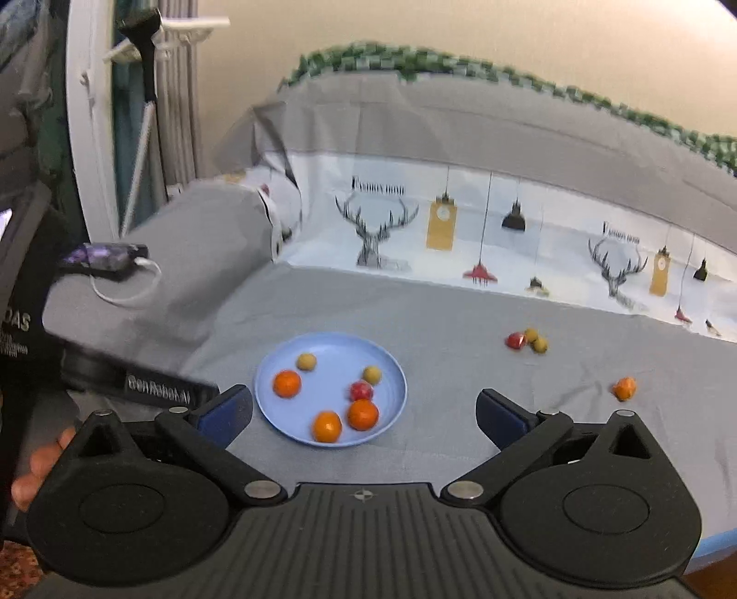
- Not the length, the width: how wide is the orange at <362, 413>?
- 3.7 cm
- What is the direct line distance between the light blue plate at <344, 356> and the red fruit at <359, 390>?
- 8.1 cm
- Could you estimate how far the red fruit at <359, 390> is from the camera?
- 43.3 cm
